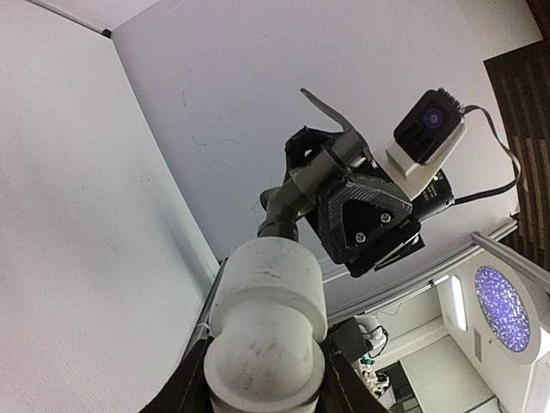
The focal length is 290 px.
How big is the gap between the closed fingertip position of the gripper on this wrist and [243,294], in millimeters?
26

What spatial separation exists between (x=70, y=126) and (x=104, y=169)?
0.316ft

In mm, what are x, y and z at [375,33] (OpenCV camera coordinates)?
(288, -448, 657)

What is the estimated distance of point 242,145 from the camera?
2.428ft

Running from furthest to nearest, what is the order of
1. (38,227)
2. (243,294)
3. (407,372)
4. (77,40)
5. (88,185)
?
(407,372), (77,40), (88,185), (38,227), (243,294)

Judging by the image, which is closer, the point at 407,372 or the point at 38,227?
the point at 38,227

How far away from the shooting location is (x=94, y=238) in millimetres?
364

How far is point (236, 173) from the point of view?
756 mm

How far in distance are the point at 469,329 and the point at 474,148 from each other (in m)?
4.23

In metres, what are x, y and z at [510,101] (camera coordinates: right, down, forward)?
(1.898, -0.782, 1.645)

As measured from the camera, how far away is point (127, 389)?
28.5cm

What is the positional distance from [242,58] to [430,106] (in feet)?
2.02

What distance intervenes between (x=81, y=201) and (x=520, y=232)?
3255 millimetres

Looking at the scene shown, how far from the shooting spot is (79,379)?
0.752 ft

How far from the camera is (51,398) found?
18.4 cm

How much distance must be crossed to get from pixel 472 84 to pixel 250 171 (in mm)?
703

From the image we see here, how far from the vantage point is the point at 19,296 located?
0.21 m

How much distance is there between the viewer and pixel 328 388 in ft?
0.24

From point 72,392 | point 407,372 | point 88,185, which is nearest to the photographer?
point 72,392

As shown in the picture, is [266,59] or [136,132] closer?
[136,132]

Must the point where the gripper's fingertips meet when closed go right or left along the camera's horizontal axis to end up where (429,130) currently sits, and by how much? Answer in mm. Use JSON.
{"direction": "right", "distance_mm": 116}

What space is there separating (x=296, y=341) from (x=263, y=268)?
28mm

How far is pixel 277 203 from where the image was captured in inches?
6.57

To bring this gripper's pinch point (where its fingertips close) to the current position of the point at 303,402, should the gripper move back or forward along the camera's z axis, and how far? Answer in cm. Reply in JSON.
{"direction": "back", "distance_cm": 2.9}

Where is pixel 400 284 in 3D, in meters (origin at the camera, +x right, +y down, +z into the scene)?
(0.406, 0.253, 0.808)

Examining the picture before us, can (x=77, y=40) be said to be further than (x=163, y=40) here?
No

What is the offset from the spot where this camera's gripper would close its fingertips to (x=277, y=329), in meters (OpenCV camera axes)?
(0.002, -0.018, -0.022)
